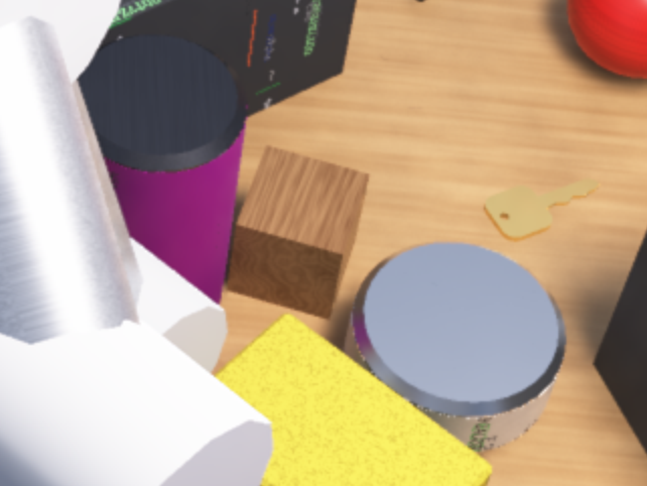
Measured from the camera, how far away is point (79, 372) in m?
0.424

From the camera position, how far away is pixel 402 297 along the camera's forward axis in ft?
2.662

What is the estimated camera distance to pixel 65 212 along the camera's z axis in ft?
1.431

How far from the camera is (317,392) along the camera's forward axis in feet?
2.561
